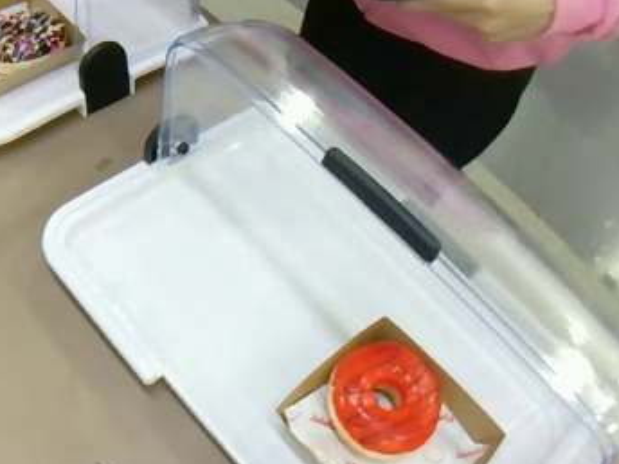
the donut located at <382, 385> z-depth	50 cm
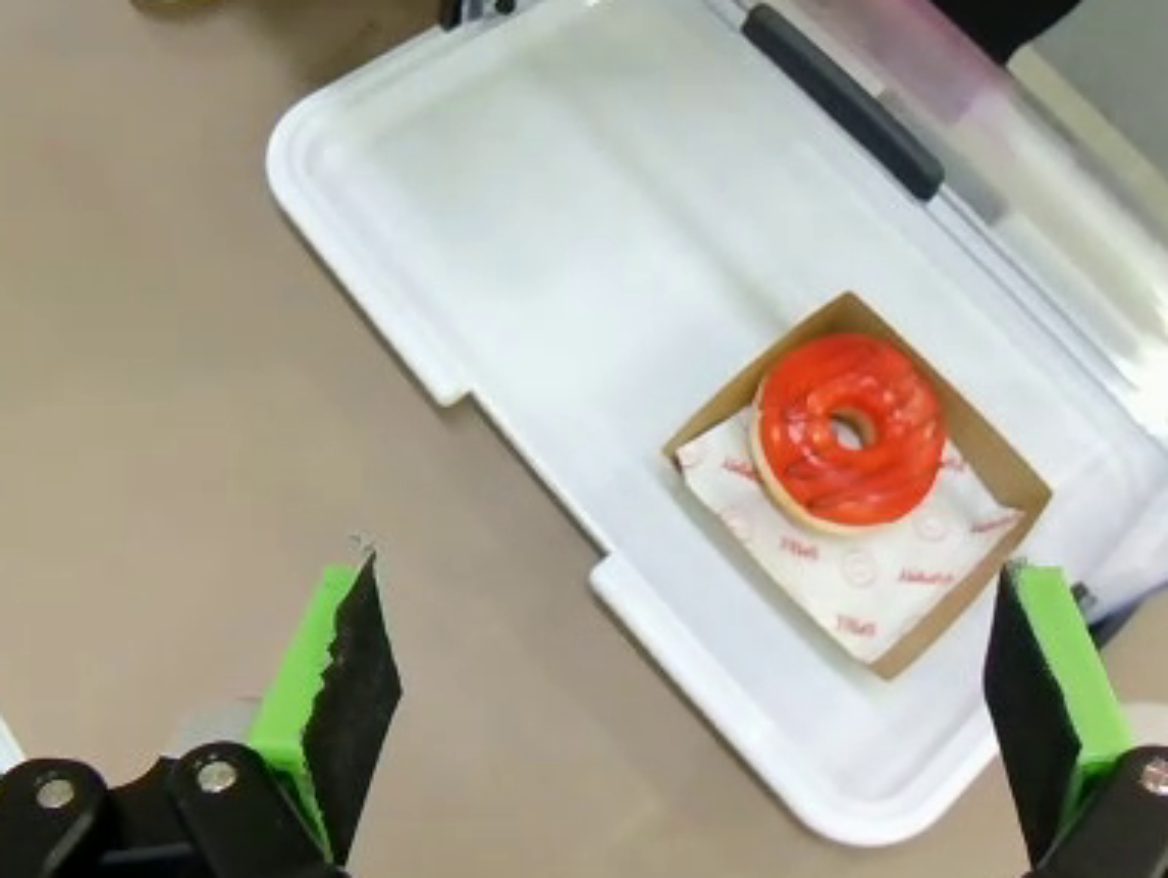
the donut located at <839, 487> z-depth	49 cm
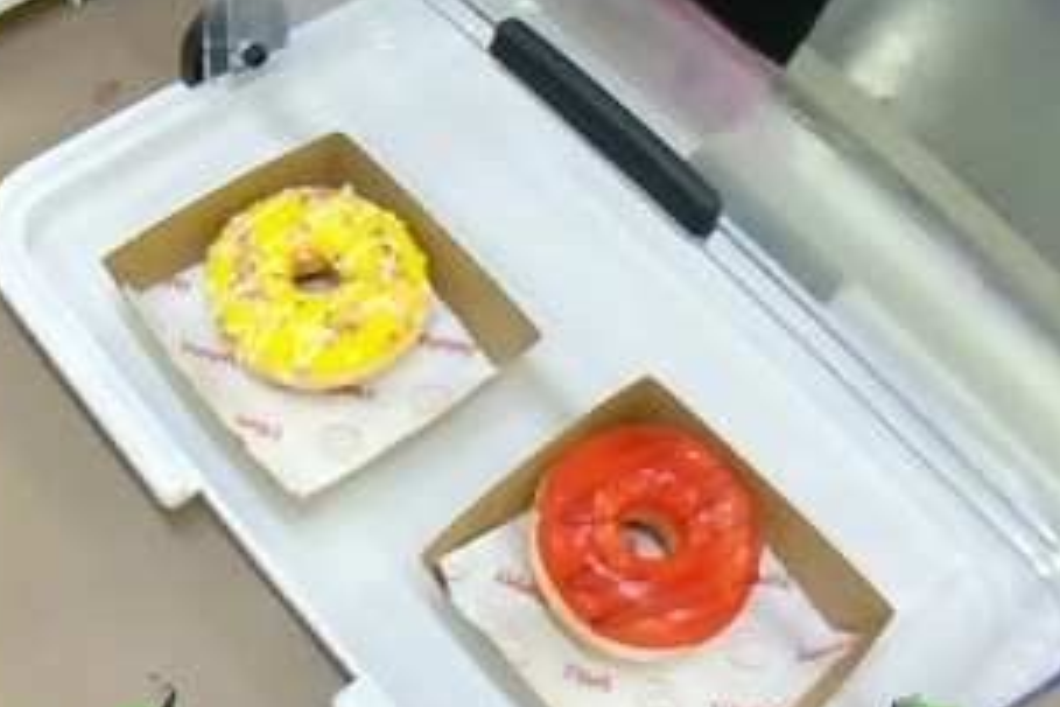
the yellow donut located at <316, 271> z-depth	54 cm
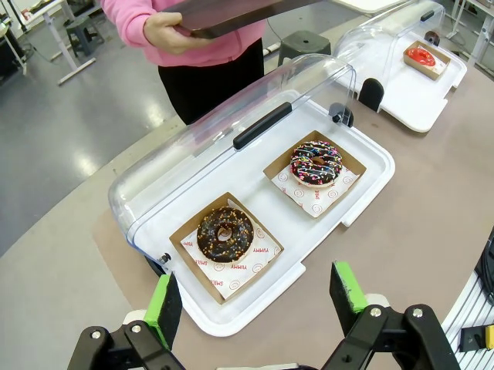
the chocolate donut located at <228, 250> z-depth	43 cm
